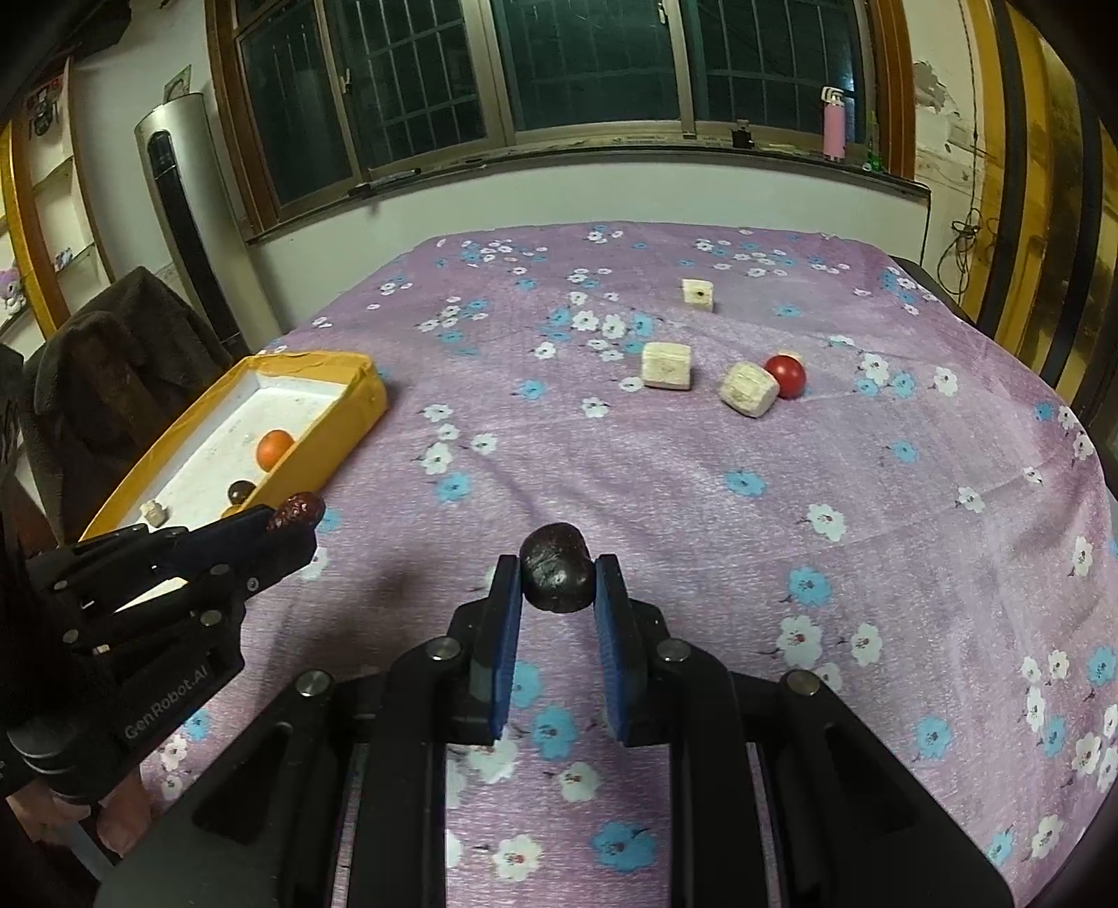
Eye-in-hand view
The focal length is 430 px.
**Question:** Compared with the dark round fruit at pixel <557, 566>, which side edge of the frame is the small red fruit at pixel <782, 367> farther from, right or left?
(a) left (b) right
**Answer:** a

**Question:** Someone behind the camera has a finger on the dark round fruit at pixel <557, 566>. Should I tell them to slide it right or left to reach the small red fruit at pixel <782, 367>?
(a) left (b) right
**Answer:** b

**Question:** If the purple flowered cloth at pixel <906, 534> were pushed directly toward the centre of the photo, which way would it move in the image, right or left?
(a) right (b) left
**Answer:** b

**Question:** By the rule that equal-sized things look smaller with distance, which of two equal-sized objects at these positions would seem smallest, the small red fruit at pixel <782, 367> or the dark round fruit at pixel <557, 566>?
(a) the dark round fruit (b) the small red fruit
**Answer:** b

